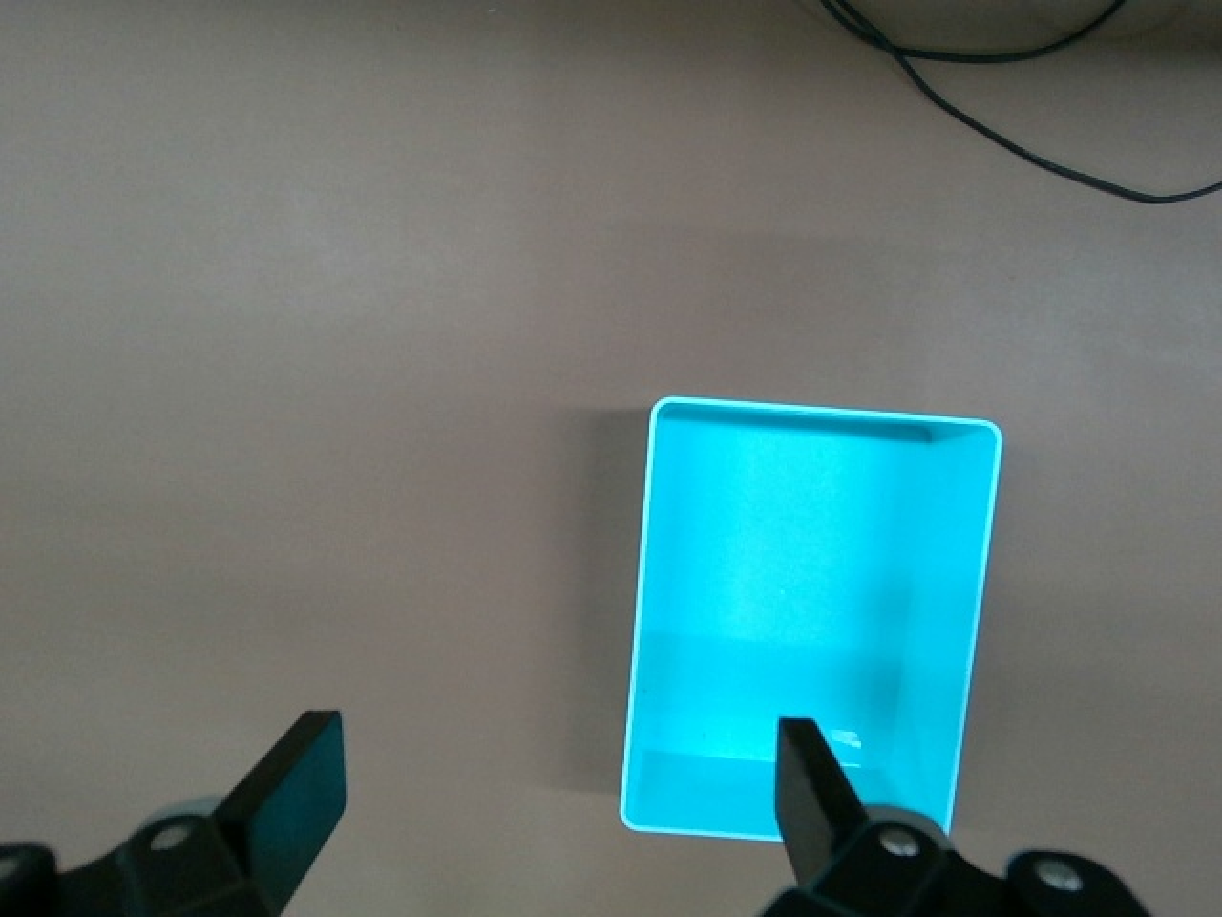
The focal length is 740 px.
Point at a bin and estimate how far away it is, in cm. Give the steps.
Pixel: (814, 572)
Edge pixels: (636, 612), (977, 638)
Size in pixels = sqrt((977 - 636)^2 + (638 - 612)^2) = 342 px
Physical size ≈ 26.0 cm
Distance = focal length * physical size / size in pixels = 740 * 26.0 / 342 = 56.3 cm
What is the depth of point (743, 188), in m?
0.580
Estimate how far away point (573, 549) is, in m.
0.619
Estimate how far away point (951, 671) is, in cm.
55.4
